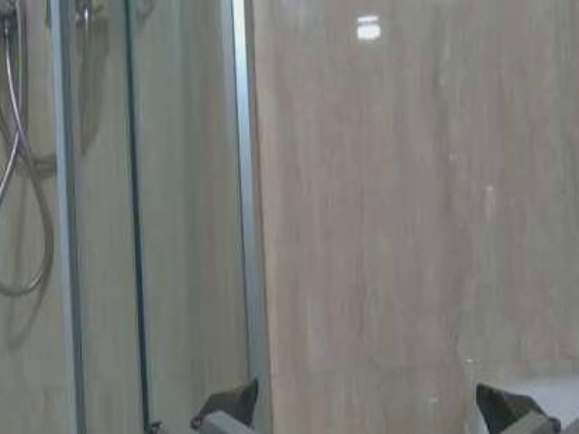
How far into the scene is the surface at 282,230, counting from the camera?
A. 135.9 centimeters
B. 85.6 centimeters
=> B
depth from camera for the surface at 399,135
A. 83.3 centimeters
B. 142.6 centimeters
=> A
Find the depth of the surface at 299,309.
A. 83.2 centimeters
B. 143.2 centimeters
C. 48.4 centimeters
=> A
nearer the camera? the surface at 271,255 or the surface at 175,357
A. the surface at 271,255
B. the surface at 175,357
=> B
